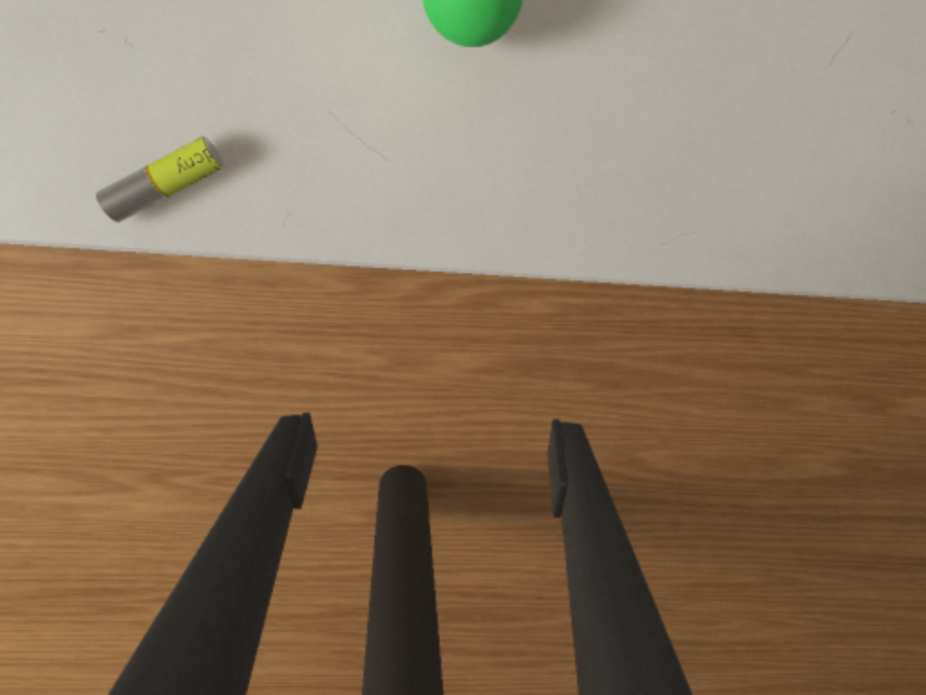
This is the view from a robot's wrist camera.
1. How far do I need to slide sideways to line up with the battery?
A: 11.8 centimeters left
B: 11.8 centimeters right
A
2. Are you pointing at pixel (518, 95) closely enough that the miss is under 2 centimeters?
A: No
B: Yes
A
3. What lateral correction lines the TCP up with pixel (883, 286)?
A: 21.3 centimeters left
B: 21.3 centimeters right
B
4. What is the distance between the camera and the battery?
A: 45.3 centimeters
B: 24.7 centimeters
B
